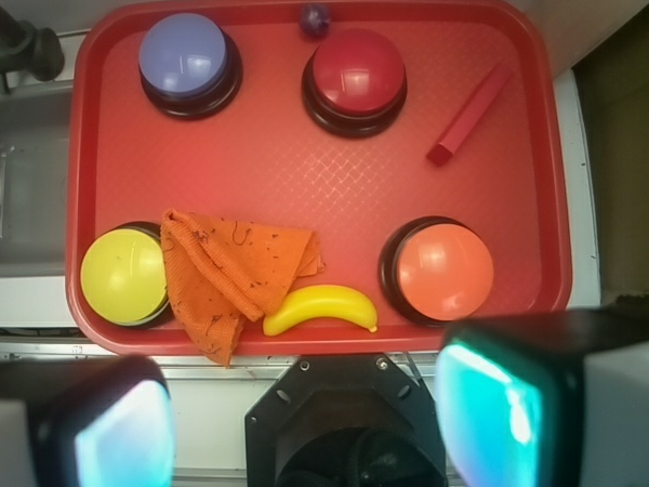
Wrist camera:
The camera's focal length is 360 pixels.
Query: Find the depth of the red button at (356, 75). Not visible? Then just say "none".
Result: 0.273 meters.
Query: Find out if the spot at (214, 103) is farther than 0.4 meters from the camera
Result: No.
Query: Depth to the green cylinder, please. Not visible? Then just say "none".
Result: none
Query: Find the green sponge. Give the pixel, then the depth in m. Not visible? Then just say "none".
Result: none
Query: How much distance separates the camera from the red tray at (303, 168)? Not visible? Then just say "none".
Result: 0.300 meters.
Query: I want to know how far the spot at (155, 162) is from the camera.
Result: 0.294 meters.
